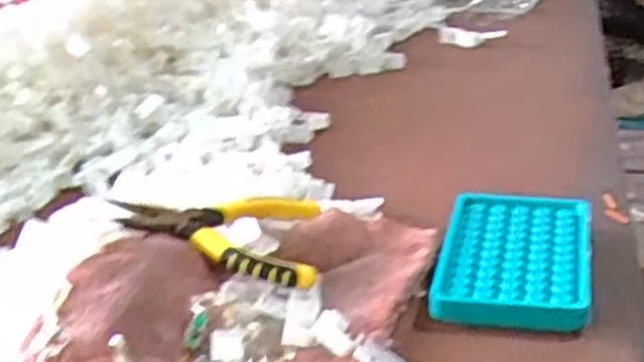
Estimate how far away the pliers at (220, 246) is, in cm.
55.6
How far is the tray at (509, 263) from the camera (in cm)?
53.9
